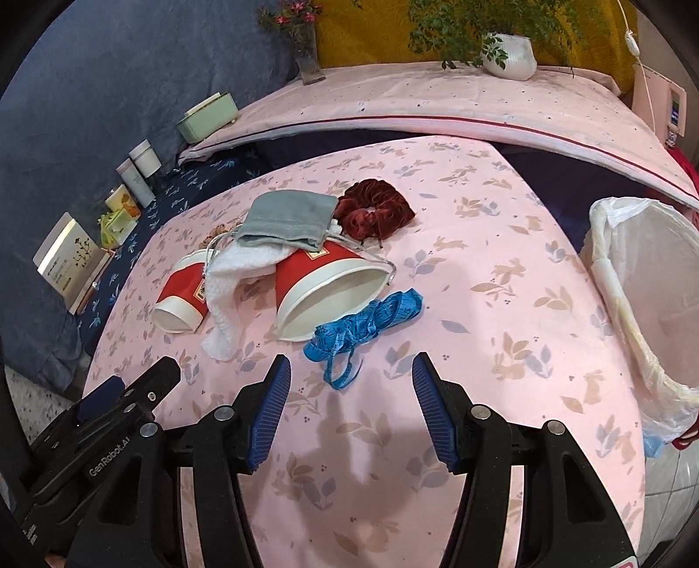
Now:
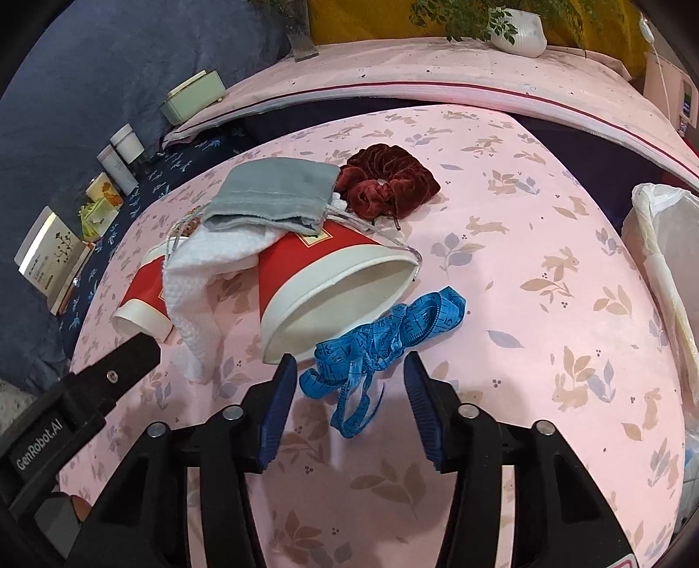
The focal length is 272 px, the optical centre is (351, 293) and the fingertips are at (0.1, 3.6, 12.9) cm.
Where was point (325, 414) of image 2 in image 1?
[321, 378]
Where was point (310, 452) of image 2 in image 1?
[308, 406]
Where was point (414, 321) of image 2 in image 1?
[383, 310]
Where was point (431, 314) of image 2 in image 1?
[395, 305]
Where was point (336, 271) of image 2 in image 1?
[330, 274]
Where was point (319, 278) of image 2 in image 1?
[318, 280]
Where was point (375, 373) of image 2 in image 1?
[357, 347]
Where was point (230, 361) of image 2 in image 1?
[251, 344]
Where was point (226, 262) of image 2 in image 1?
[254, 269]
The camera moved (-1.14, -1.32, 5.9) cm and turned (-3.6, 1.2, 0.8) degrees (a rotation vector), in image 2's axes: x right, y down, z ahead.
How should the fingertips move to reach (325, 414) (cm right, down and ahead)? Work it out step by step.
Match in image 1: (321, 378)
Lens distortion: too large to triangulate
Depth ≈ 12.9 cm
Right of the camera ≈ -1.3 cm
Down from the camera ≈ 6.2 cm
Offset = (right, down, depth) - fingertips = (-1.3, 6.2, 12.9) - (0.1, 3.6, 12.9) = (-1.4, 2.6, 0.0) cm
Between the fingers? no
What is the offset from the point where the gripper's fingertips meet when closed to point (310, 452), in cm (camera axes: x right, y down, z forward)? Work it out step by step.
Match in image 1: (308, 406)
Lens distortion: too large to triangulate
Depth ≈ 11.9 cm
Right of the camera ≈ -2.1 cm
Down from the camera ≈ 8.0 cm
Offset = (right, down, depth) - fingertips = (-2.1, 8.0, 11.9) - (0.1, 3.6, 12.9) = (-2.2, 4.4, -1.0) cm
Between the fingers? no
